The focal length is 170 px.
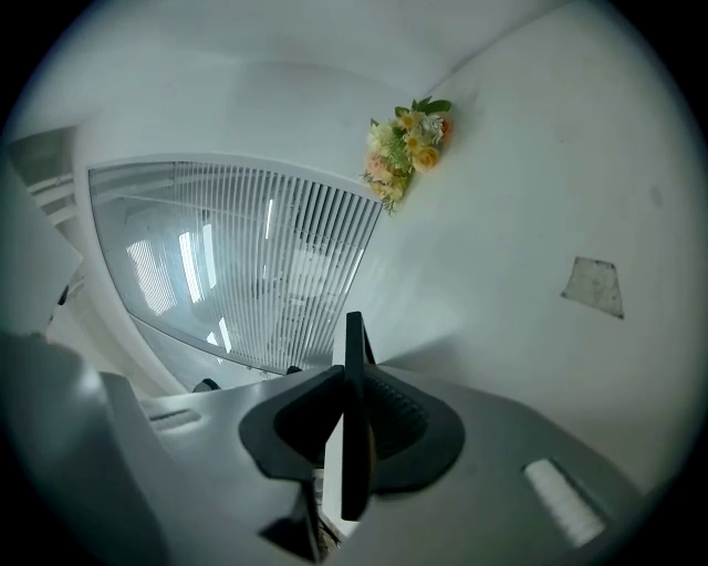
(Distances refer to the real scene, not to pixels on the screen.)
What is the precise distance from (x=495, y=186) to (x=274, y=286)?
2.215 ft

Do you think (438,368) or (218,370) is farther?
(218,370)

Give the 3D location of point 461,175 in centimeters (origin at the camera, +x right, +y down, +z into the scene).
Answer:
(11.1, -10.9, 13.6)

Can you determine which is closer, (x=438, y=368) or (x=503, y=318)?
(x=503, y=318)

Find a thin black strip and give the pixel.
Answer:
[354, 442]

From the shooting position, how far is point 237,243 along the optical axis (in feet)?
1.695

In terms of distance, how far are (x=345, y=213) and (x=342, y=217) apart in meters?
0.014

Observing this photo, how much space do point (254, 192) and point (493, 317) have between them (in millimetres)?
600

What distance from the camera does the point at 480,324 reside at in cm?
9.3

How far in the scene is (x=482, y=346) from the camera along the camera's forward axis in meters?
0.086

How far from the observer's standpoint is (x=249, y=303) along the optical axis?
2.163ft

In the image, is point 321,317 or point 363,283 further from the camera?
point 321,317

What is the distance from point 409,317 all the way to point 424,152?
0.714ft

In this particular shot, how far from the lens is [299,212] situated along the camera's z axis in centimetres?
47.7

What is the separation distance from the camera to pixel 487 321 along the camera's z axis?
0.289 ft

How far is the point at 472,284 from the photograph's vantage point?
10.7cm

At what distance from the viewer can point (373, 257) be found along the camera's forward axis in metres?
0.408

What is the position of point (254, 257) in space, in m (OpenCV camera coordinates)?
(-0.355, -0.088, 0.547)
